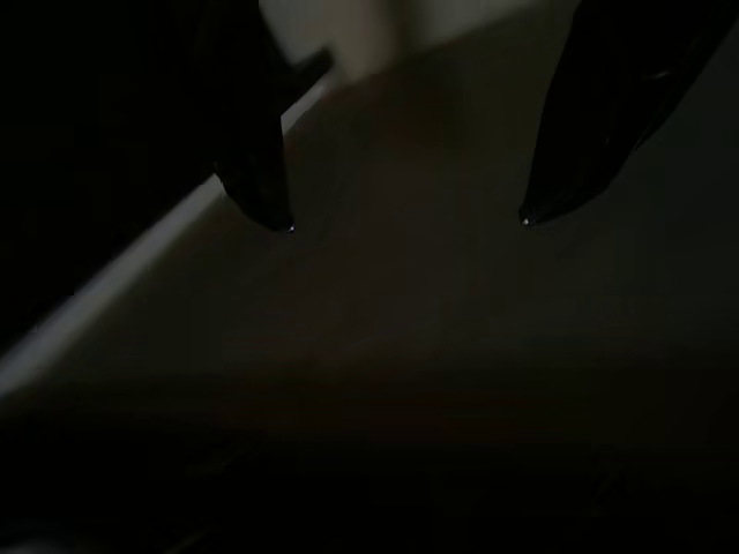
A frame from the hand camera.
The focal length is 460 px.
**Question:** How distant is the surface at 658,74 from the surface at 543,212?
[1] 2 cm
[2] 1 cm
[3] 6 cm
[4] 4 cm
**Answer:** 4

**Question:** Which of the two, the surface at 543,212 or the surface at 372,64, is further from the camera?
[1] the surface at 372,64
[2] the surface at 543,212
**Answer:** 1

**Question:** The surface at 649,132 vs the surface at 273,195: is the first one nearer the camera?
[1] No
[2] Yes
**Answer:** 2

